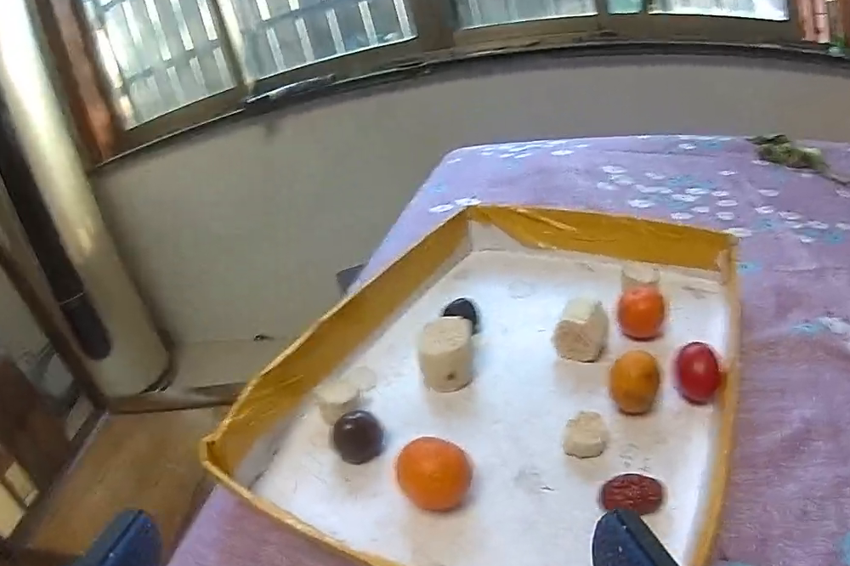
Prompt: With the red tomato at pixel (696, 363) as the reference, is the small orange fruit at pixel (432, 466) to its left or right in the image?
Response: left

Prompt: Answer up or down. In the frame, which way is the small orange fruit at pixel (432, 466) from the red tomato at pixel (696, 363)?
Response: down

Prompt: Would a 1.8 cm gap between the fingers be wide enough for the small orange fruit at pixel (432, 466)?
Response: no

